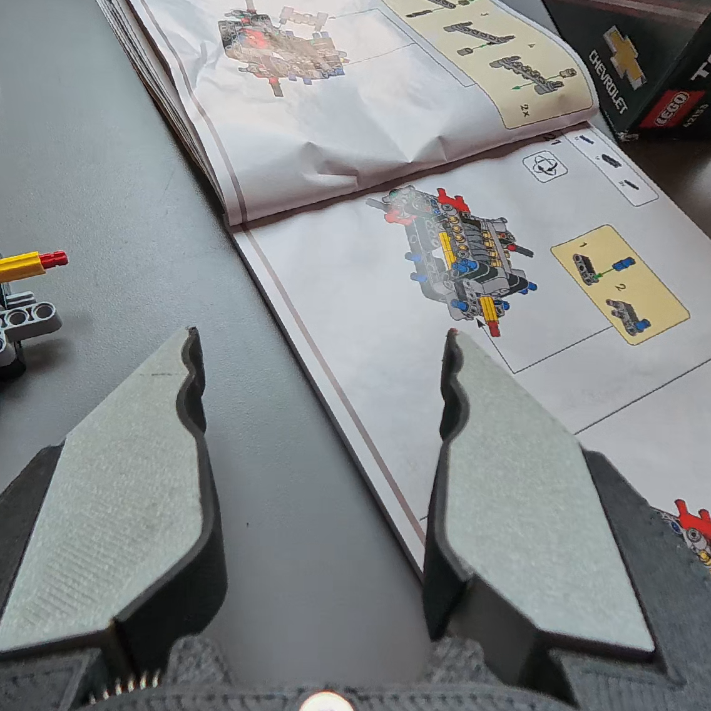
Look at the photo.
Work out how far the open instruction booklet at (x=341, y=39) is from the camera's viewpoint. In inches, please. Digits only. 10.5
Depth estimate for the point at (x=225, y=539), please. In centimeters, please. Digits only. 14.9
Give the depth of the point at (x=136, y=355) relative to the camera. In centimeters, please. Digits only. 17.3
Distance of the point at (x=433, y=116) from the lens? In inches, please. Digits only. 9.3
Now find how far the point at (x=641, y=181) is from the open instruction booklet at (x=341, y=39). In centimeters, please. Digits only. 16.3
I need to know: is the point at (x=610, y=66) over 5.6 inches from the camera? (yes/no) yes
